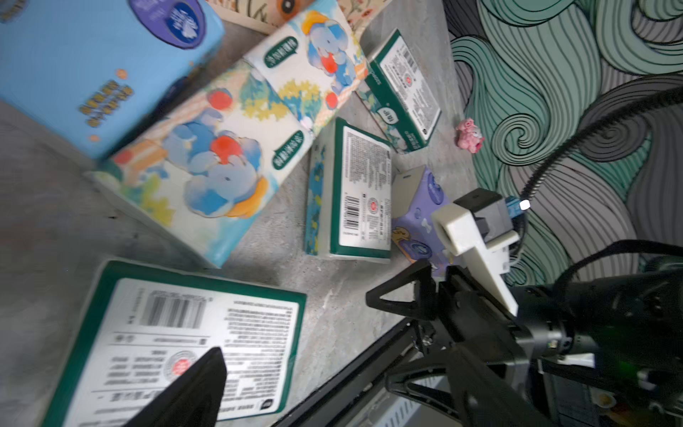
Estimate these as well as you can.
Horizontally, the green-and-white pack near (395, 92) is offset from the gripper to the right.
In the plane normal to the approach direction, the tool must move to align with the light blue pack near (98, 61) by 14.3 cm left and 10.2 cm up.
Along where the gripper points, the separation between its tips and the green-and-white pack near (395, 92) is 30.8 cm.
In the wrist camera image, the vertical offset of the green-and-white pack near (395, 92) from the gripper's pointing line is 8.4 cm up.
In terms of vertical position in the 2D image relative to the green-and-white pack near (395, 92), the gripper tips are further down.
